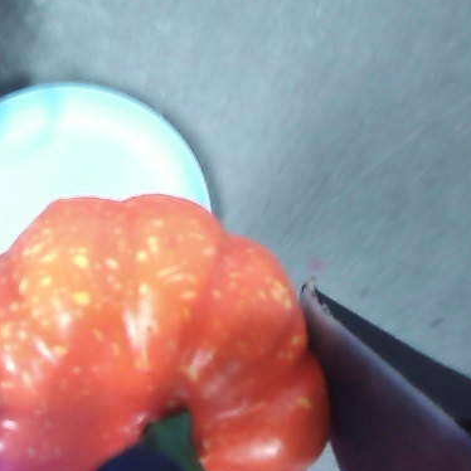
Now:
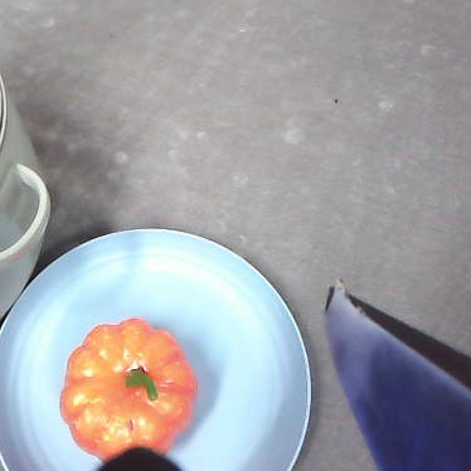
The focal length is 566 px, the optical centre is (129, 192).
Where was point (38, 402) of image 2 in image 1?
out of view
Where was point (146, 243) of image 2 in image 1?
[67, 102]
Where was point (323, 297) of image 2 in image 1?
[232, 150]
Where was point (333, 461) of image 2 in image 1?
hidden
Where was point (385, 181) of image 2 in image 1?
[305, 31]
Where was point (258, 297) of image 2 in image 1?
[172, 153]
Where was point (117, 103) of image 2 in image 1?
out of view
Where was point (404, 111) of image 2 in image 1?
out of view
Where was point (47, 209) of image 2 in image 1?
out of view
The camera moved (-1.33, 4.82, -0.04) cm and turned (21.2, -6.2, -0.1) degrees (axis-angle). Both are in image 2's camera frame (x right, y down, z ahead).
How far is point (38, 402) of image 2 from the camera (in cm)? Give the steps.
Match in image 1: out of view, so can't triangulate
Depth ≈ 36.4 cm
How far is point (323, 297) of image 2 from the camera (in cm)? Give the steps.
Match in image 1: (232, 150)
Lens distortion: small
With the camera's turn undone = (232, 150) rotated by (-21.2, 6.2, 0.1) degrees = (303, 367)
Parallax in y = 367 - 297 = 70 px
Pixels from centre = 367 - 192 = 175 px
Depth = (focal length × move down - pixels from centre × move ahead) / parallax = (566 × 4.82 - 175 × (-0.04)) / 70 = (2728.12 - (-7)) / 70 = 2735.12 / 70 = 39.1 cm
